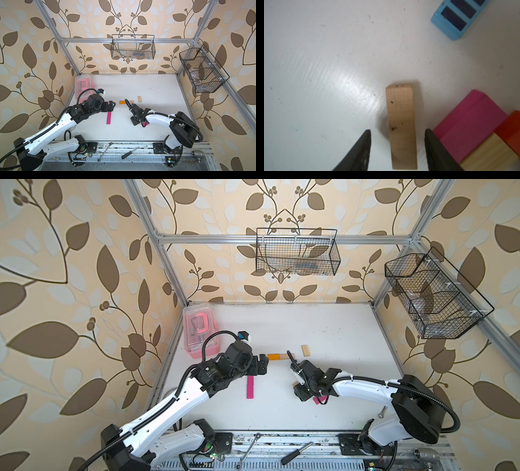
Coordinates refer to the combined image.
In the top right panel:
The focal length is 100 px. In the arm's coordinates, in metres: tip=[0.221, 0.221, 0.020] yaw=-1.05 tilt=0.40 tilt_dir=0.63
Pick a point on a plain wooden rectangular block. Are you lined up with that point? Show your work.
Plain wooden rectangular block: pixel (400, 115)
Going straight down, the gripper lands at: (396, 136)
Gap right in the image: about 0.003 m
Gap up in the image: about 0.020 m
Image right, in the arm's axes = (cos(yaw), sin(yaw)) = (cos(-1.05), sin(-1.05)) = (0.498, -0.867)
Image up, in the arm's axes = (-sin(yaw), cos(yaw)) = (0.867, 0.498)
Move = gap right * image right + gap up * image up = 0.003 * (0.498, -0.867) + 0.020 * (0.867, 0.498) = (0.019, 0.007) m
Target = tip + move = (0.221, 0.221) + (0.019, 0.007) = (0.240, 0.228) m
Length of the move = sqrt(0.019^2 + 0.007^2) = 0.02025 m
Lined up (within 0.02 m)? 0.02025 >= 0.02, so no
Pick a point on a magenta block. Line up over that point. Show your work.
Magenta block: pixel (469, 122)
Going straight down, the gripper lands at: (396, 136)
Gap right in the image: about 0.066 m
Gap up in the image: about 0.014 m
Image right, in the arm's axes = (cos(yaw), sin(yaw)) = (cos(-1.05), sin(-1.05)) = (0.498, -0.867)
Image up, in the arm's axes = (-sin(yaw), cos(yaw)) = (0.867, 0.498)
Move = gap right * image right + gap up * image up = 0.066 * (0.498, -0.867) + 0.014 * (0.867, 0.498) = (0.045, -0.050) m
Target = tip + move = (0.221, 0.221) + (0.045, -0.050) = (0.266, 0.171) m
Length of the move = sqrt(0.045^2 + (-0.050)^2) = 0.067 m
Lined up already (within 0.02 m)? 0.067 >= 0.02, so no
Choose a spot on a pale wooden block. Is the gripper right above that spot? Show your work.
Pale wooden block: pixel (487, 153)
Going straight down, the gripper lands at: (396, 136)
Gap right in the image: about 0.082 m
Gap up in the image: about -0.011 m
Image right, in the arm's axes = (cos(yaw), sin(yaw)) = (cos(-1.05), sin(-1.05)) = (0.498, -0.867)
Image up, in the arm's axes = (-sin(yaw), cos(yaw)) = (0.867, 0.498)
Move = gap right * image right + gap up * image up = 0.082 * (0.498, -0.867) + (-0.011) * (0.867, 0.498) = (0.031, -0.077) m
Target = tip + move = (0.221, 0.221) + (0.031, -0.077) = (0.252, 0.144) m
Length of the move = sqrt(0.031^2 + (-0.077)^2) = 0.083 m
Lined up (within 0.02 m)? 0.083 >= 0.02, so no
